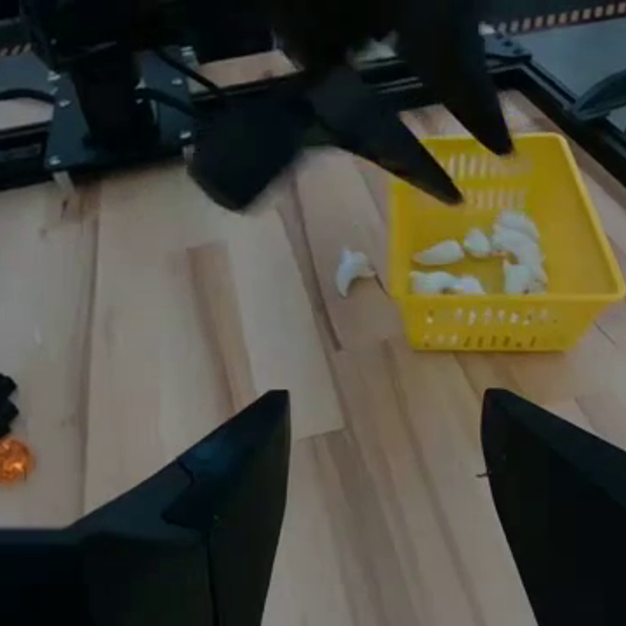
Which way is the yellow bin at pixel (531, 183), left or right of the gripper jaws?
right
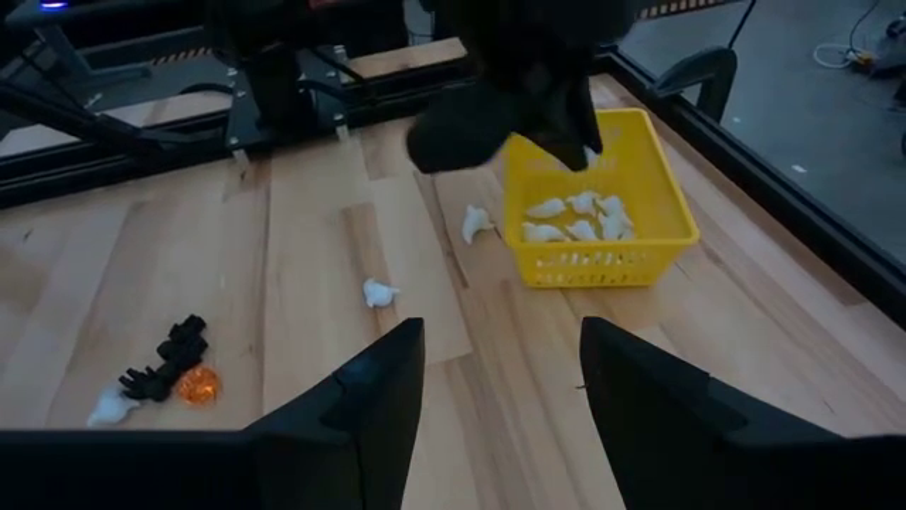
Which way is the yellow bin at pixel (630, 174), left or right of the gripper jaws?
right
